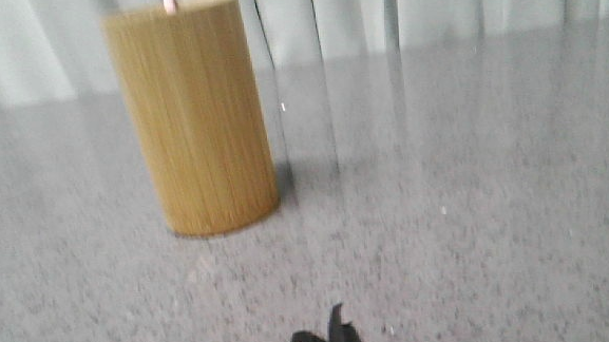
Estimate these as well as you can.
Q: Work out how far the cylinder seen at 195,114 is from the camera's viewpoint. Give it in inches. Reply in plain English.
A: In camera coordinates, the cylinder seen at 195,114 has a depth of 11.7 inches.
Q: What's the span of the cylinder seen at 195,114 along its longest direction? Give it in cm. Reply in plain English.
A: Taking its longest dimension, the cylinder seen at 195,114 measures about 12.9 centimeters.
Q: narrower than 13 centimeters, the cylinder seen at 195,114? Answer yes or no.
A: yes
